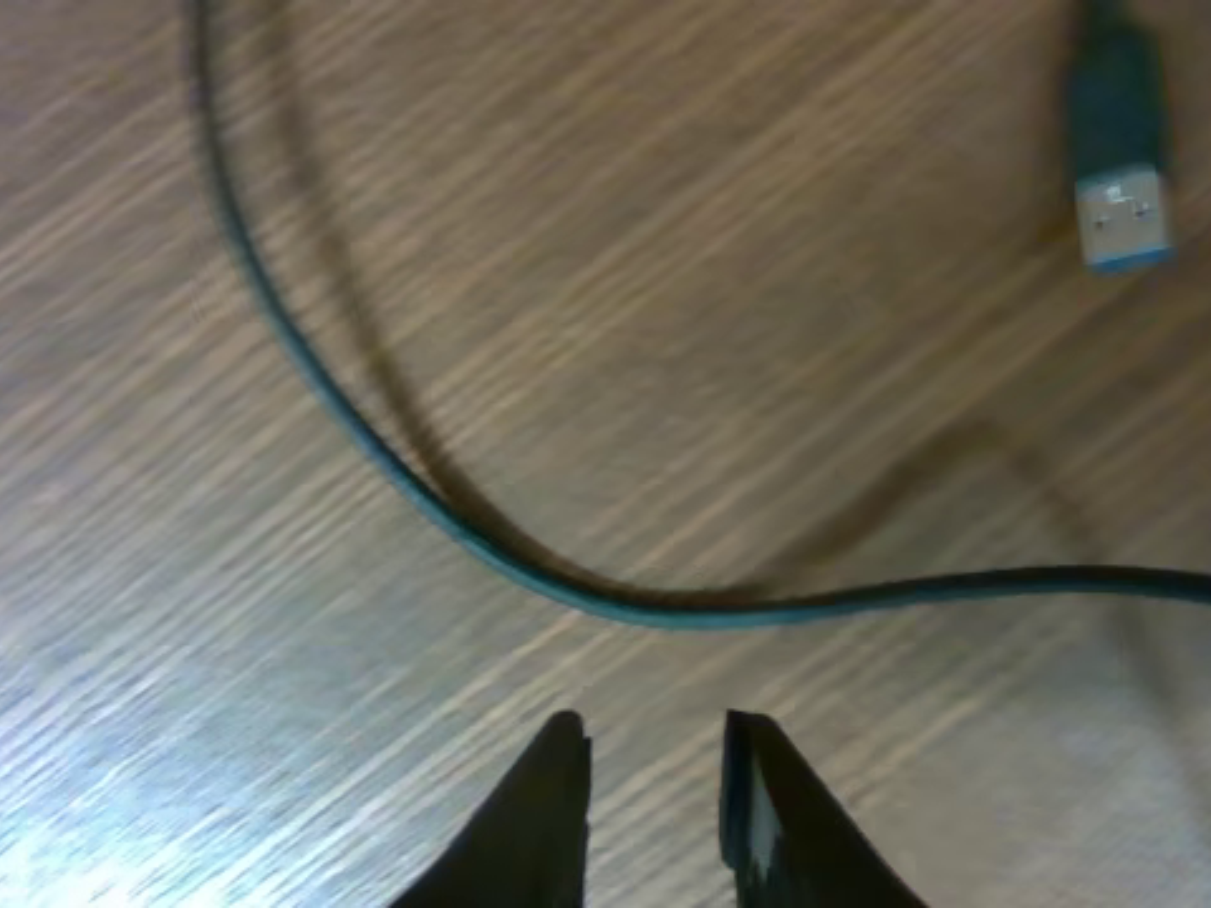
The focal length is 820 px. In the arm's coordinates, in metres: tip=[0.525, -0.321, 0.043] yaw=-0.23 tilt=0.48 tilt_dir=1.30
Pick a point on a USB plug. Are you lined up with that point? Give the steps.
USB plug: at (1113, 79)
Spot straight below the gripper: (659, 669)
Offset right in the image ≈ 0.077 m
Offset up in the image ≈ 0.101 m
Image right, in the arm's axes = (cos(yaw), sin(yaw)) = (cos(-0.23), sin(-0.23)) = (0.974, -0.228)
Image up, in the arm's axes = (-sin(yaw), cos(yaw)) = (0.228, 0.974)
Move = offset right · image right + offset up · image up = 0.077 · (0.974, -0.228) + 0.101 · (0.228, 0.974) = (0.098, 0.081) m
Goal = tip + move = (0.525, -0.321) + (0.098, 0.081) = (0.623, -0.240) m
Distance to move = √(0.098² + 0.081²) = 0.127 m
Lined up (within 0.02 m)? 0.127 ≥ 0.02, so no
